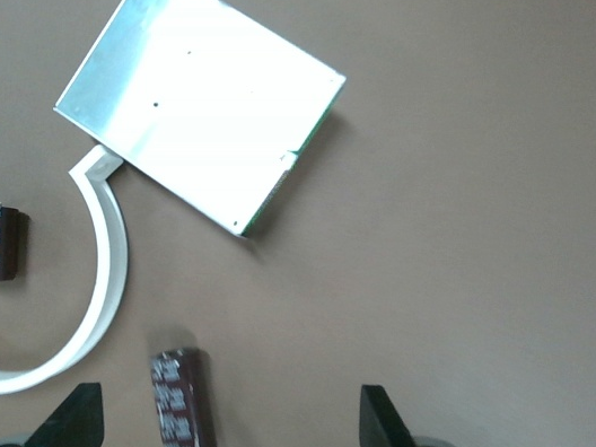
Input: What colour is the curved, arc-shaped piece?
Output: White
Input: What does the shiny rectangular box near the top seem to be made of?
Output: Metal
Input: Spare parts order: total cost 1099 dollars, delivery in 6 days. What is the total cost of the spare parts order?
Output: 1099 dollars
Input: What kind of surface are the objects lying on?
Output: They are lying on a plain, brownish flat surface.
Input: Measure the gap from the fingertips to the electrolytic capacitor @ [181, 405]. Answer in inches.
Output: Around 3.6 in.
